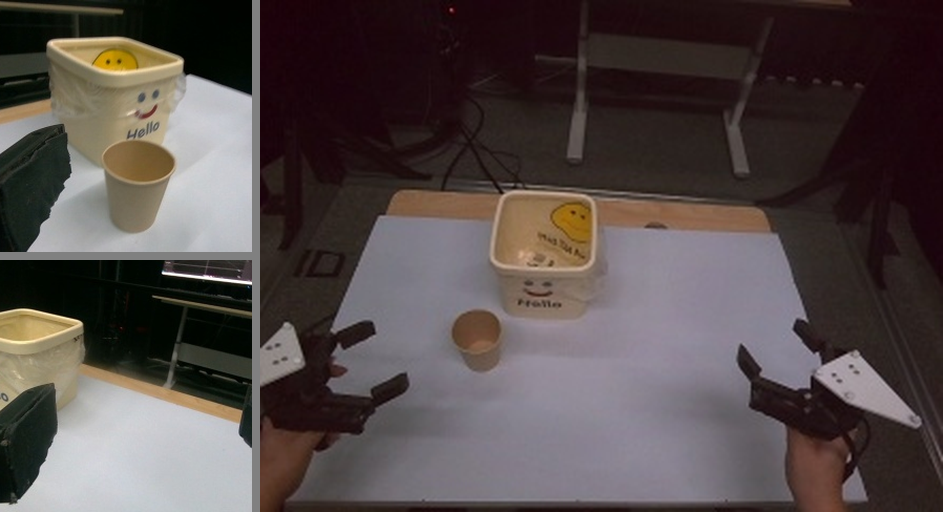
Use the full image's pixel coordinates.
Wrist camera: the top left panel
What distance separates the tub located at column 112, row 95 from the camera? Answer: Somewhere near 0.274 metres.
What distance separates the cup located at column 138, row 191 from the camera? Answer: Somewhere near 0.208 metres.
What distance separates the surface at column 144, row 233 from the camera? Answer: Somewhere near 0.250 metres.
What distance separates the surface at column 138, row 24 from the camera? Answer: Somewhere near 1.765 metres.
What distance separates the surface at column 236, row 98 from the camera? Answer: Somewhere near 0.635 metres.
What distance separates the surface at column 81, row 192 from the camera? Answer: Somewhere near 0.298 metres.
